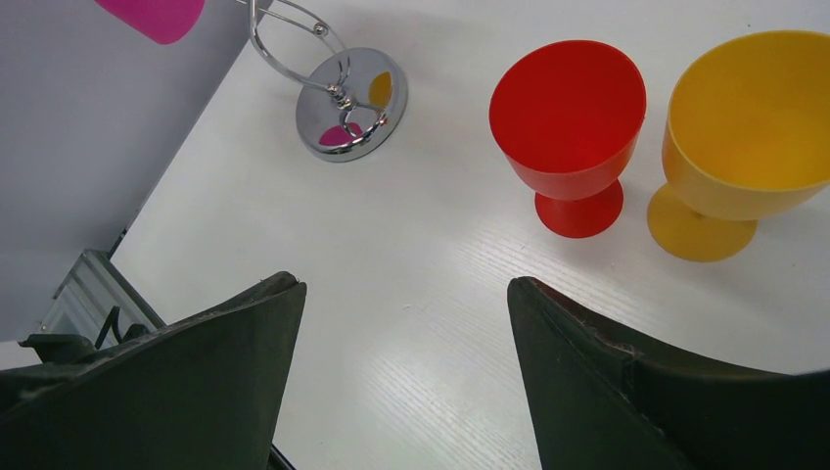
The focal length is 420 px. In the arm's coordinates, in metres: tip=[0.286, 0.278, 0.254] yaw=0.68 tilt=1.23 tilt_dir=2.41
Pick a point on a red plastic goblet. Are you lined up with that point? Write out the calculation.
Red plastic goblet: at (569, 95)
Spot straight below the gripper: (523, 337)
Error right in the image ≈ 0.061 m
Error up in the image ≈ 0.134 m
Image right, in the arm's axes = (cos(yaw), sin(yaw)) = (cos(0.68), sin(0.68)) = (0.778, 0.629)
Image up, in the arm's axes = (-sin(yaw), cos(yaw)) = (-0.629, 0.778)
Move = error right · image right + error up · image up = 0.061 · (0.778, 0.629) + 0.134 · (-0.629, 0.778) = (-0.037, 0.143) m
Target = tip + move = (0.286, 0.278) + (-0.037, 0.143) = (0.249, 0.421) m
Distance to move = √((-0.037)² + 0.143²) = 0.148 m
Lined up (within 0.02 m)? 0.148 ≥ 0.02, so no
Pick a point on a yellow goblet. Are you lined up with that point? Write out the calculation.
Yellow goblet: at (748, 126)
Spot straight below the gripper: (523, 337)
Error right in the image ≈ 0.154 m
Error up in the image ≈ 0.107 m
Image right, in the arm's axes = (cos(yaw), sin(yaw)) = (cos(0.68), sin(0.68)) = (0.778, 0.629)
Image up, in the arm's axes = (-sin(yaw), cos(yaw)) = (-0.629, 0.778)
Move = error right · image right + error up · image up = 0.154 · (0.778, 0.629) + 0.107 · (-0.629, 0.778) = (0.053, 0.180) m
Target = tip + move = (0.286, 0.278) + (0.053, 0.180) = (0.339, 0.458) m
Distance to move = √(0.053² + 0.180²) = 0.188 m
Lined up (within 0.02 m)? 0.188 ≥ 0.02, so no
